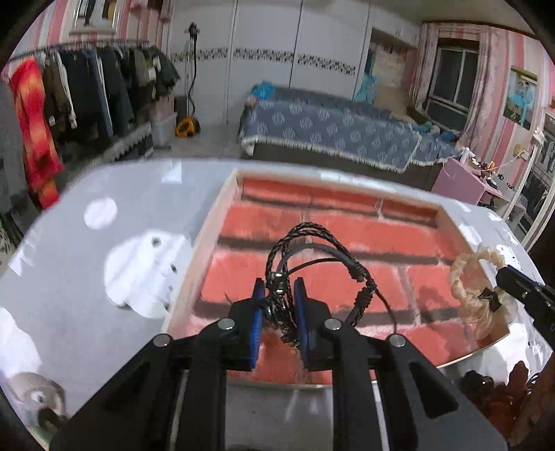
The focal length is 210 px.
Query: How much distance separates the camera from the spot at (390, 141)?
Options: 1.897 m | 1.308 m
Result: 1.308 m
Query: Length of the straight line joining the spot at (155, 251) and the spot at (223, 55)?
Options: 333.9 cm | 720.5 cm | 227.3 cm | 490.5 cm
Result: 333.9 cm
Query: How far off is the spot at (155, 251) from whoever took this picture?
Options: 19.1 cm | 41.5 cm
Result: 19.1 cm
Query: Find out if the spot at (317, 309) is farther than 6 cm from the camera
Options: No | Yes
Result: Yes
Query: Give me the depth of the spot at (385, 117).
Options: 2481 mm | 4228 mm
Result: 2481 mm
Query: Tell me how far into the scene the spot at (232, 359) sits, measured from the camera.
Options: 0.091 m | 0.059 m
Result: 0.059 m
